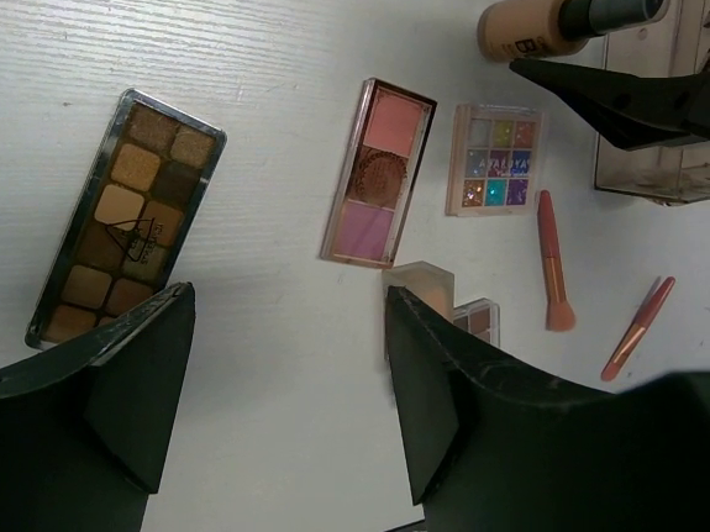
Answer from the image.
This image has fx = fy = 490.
If the image were flipped top-to-bottom, would the brown palette seen at (157, 158) lie to the left or right of the multicoloured palette seen at (497, 137)? -> left
Suppose a light puff of air blows the multicoloured palette seen at (497, 137) slightly toward the camera's right. Do the multicoloured palette seen at (497, 137) and the brown palette seen at (157, 158) end up further apart or closer together? -> further apart
